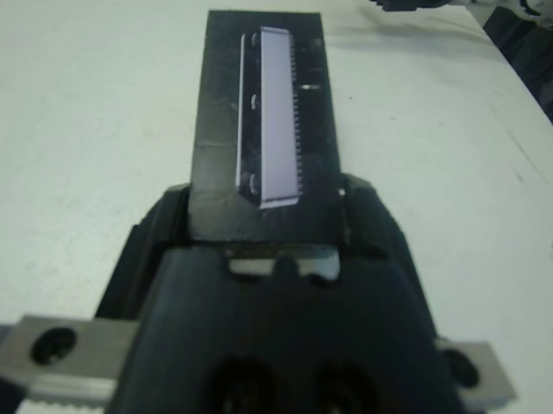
From where the camera sits, does the point at (76, 280) lie nearer than the point at (474, 211)?
yes
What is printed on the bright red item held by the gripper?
The item is black, not red; it shows a pale, comb-like shape.
Report the point-to-point distance between the spot seen at (265, 124) and the point at (512, 362). Report lengths in centimeters. Reply in plain English.
They're about 14.3 cm apart.
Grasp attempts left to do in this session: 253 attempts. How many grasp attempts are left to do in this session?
There are 253 grasp attempts left to do.
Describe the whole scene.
A black gripper, blurry in the foreground, holds a black rectangular box printed with a pale, comb-like shape. Behind it is a mostly bare white table. Part of some dark and light equipment shows at the top right corner.
Would you say the point at (512, 362) sits under 5 cm away from the camera?
no
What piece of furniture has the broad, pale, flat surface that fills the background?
Table
